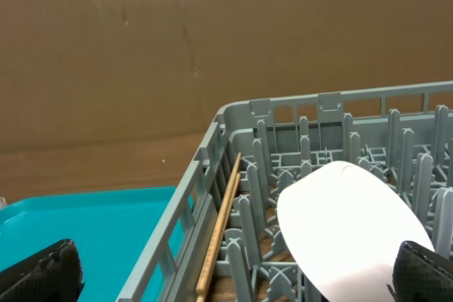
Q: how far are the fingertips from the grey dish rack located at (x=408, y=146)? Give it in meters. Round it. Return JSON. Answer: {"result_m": 0.32}
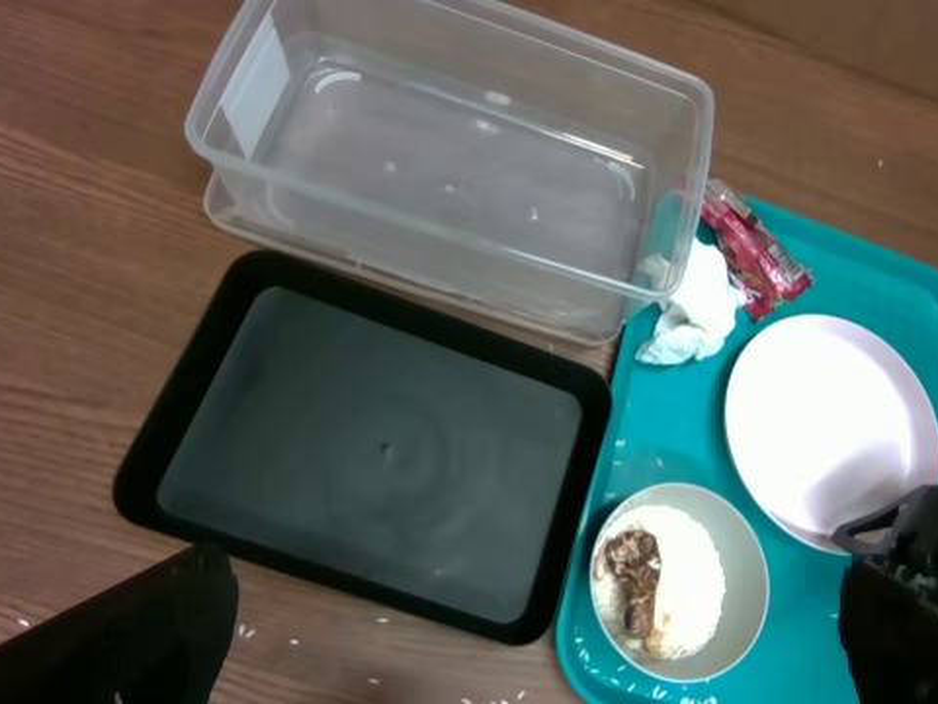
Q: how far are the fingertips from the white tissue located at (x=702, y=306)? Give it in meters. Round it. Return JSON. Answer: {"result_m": 0.41}
